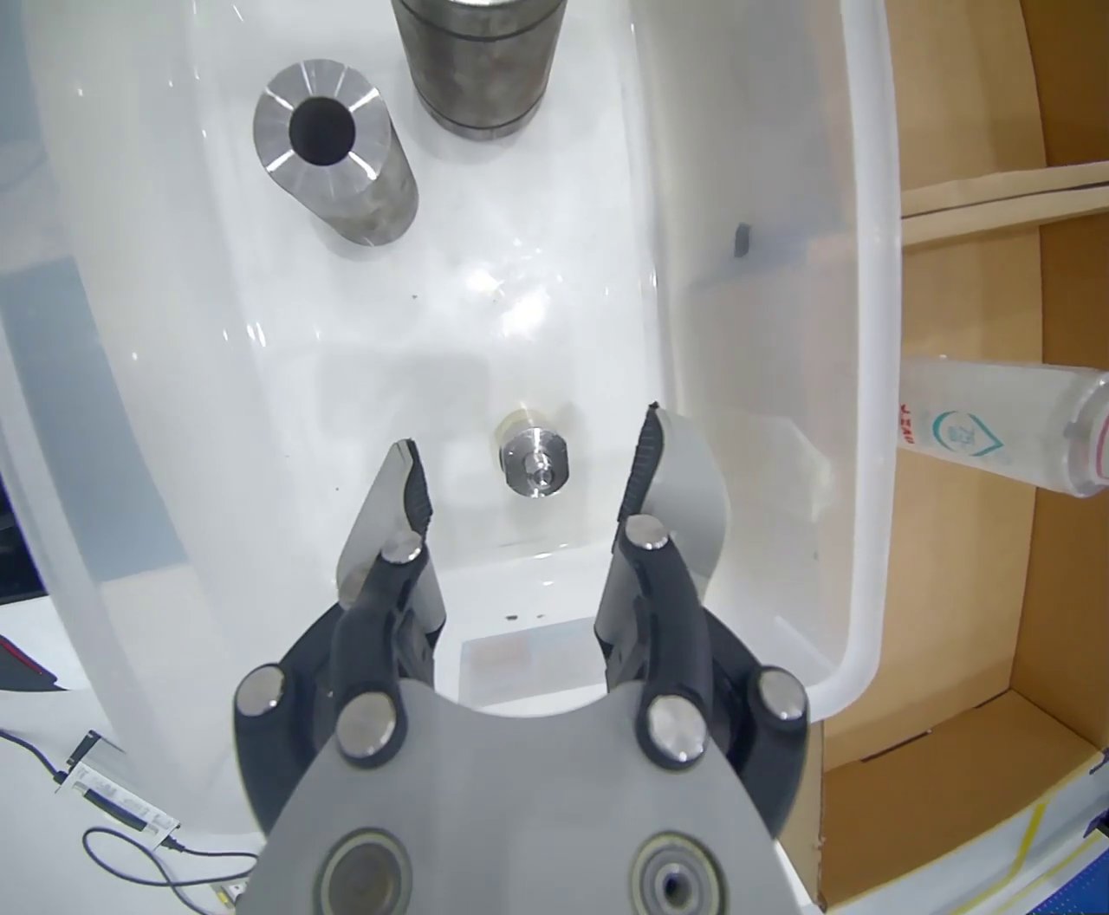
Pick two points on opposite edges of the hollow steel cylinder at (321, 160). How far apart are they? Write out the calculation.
True size ≈ 3.6 cm
Edges: (274, 180), (395, 131)
Apparent size = √((395 - 274)² + (180 - 131)²) = 131 px
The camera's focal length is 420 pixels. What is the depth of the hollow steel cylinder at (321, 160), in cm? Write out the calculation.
Distance from the camera = focal length × true size / apparent size = 420 × 3.6 / 131 = 11.5 cm
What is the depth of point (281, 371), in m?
0.17
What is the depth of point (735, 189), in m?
0.13
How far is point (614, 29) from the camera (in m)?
0.15
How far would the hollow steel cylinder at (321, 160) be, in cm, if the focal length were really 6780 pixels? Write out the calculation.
Distance from the camera = focal length × true size / apparent size = 6780 × 3.6 / 131 = 186.3 cm
